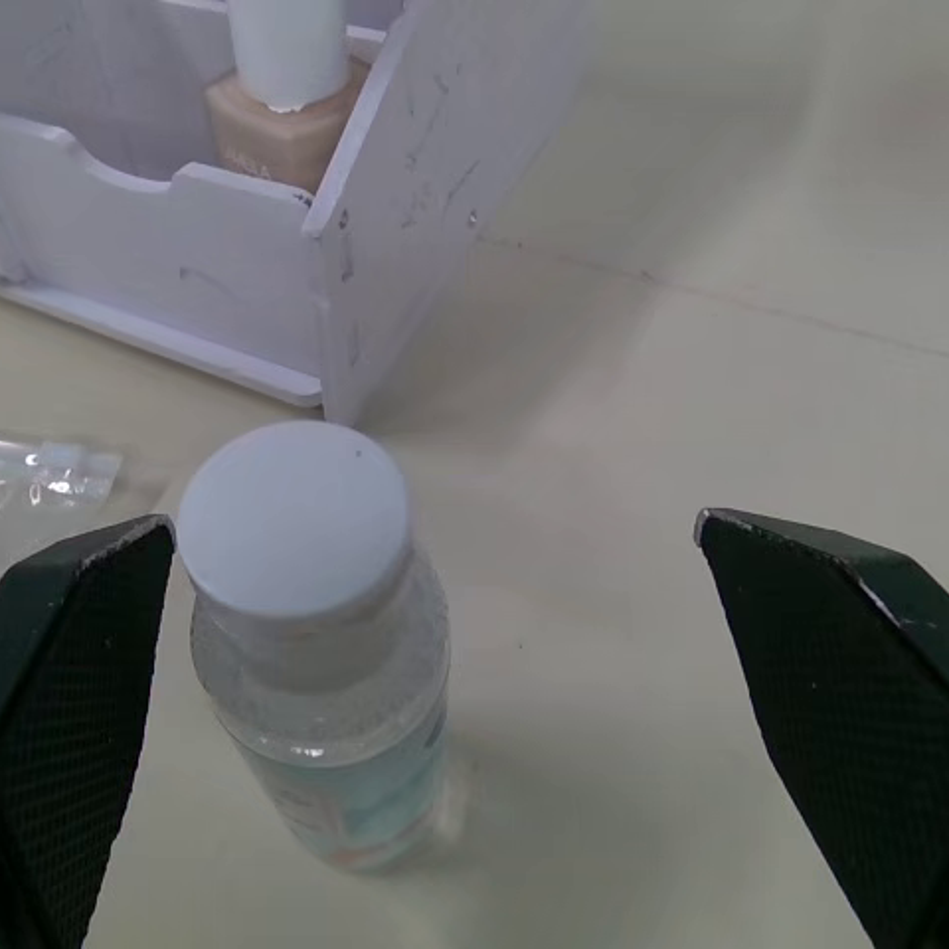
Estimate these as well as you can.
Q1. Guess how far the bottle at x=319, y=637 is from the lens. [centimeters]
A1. The z-distance from the camera to the bottle at x=319, y=637 is 8.7 cm.

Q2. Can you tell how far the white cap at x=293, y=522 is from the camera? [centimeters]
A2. The estimated depth of the white cap at x=293, y=522 from the camera is 8.8 cm.

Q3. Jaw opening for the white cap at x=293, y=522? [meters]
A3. Measured across, the white cap at x=293, y=522 comes to 0.026 m.

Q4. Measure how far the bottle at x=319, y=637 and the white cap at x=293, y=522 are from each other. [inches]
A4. From the bottle at x=319, y=637 to the white cap at x=293, y=522 it is 0.5 in.

